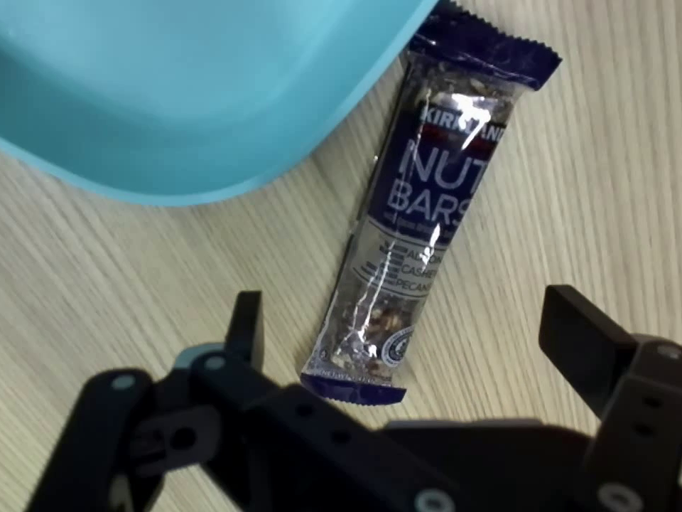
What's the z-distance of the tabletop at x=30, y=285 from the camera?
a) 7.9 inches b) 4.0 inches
a

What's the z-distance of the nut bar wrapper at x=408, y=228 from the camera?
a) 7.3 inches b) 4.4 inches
a

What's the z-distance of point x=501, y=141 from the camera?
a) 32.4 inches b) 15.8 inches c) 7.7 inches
c

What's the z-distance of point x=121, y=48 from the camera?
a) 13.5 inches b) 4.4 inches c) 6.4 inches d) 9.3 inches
c

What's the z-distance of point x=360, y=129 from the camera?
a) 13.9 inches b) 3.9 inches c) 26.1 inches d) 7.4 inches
d

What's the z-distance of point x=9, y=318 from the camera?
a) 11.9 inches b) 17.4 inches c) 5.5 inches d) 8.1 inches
d

